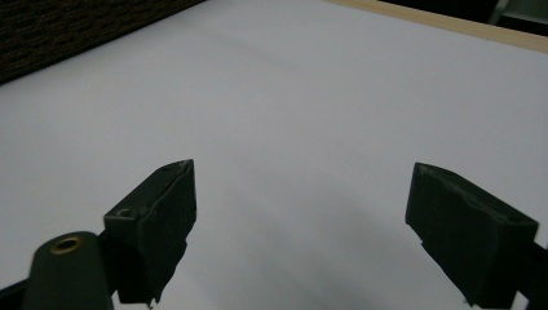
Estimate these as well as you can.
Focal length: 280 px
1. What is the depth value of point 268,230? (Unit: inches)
The camera is 7.2 inches from point 268,230.
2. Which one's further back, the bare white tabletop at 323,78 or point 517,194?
The bare white tabletop at 323,78 lies farther out.
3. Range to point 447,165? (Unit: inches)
It's 8.1 inches away.
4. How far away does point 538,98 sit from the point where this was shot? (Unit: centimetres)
I'd say 24.9 centimetres.
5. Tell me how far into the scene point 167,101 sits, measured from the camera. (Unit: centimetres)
28.0 centimetres or so.
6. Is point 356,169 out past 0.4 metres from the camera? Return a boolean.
false
